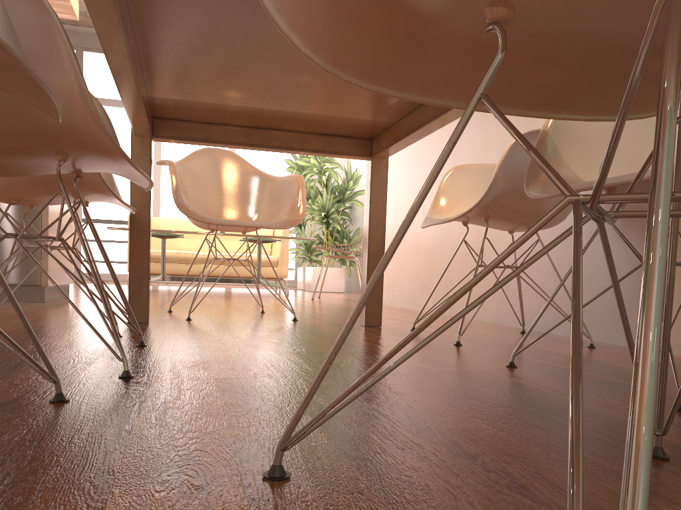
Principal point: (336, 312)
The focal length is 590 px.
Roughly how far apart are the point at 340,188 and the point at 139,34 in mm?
5720

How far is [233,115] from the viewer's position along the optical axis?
2157mm

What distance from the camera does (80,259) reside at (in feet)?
4.48

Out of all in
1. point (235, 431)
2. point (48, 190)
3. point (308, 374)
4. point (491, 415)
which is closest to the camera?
point (235, 431)

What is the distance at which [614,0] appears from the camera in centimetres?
43

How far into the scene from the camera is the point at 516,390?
115cm

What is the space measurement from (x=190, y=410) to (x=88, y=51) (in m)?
8.45

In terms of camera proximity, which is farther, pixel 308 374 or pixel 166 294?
pixel 166 294

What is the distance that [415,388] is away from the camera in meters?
1.14

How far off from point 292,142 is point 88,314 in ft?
3.84

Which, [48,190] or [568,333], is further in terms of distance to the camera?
[568,333]

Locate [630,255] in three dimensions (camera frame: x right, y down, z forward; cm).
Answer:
(104, -20, 206)

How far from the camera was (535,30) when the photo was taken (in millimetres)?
516

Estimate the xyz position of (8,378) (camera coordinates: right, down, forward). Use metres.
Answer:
(-0.61, 0.12, 1.08)

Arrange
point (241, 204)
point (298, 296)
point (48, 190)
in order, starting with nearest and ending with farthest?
point (48, 190), point (241, 204), point (298, 296)

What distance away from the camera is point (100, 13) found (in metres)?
1.15

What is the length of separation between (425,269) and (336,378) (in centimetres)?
272

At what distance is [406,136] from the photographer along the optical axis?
80.9 inches

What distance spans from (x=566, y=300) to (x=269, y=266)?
15.6 feet

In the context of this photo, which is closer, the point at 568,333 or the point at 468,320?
the point at 568,333

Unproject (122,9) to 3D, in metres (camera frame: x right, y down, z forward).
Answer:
(-0.43, -0.61, 1.19)

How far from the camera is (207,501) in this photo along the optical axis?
54 cm

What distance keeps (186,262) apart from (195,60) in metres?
5.14
